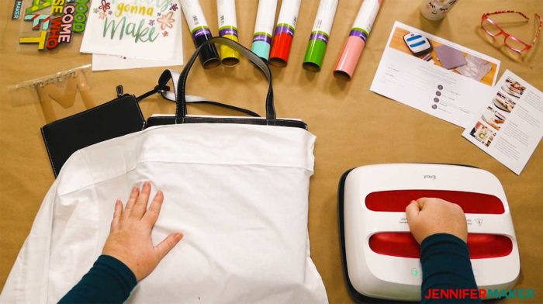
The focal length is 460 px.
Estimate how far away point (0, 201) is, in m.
0.91
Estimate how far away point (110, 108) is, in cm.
92.9
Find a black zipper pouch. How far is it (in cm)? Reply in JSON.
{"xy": [91, 128], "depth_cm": 91.4}
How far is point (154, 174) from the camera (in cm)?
78.1
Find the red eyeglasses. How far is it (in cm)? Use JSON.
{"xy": [508, 36], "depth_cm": 102.2}
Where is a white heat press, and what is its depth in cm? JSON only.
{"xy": [394, 241], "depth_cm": 77.9}
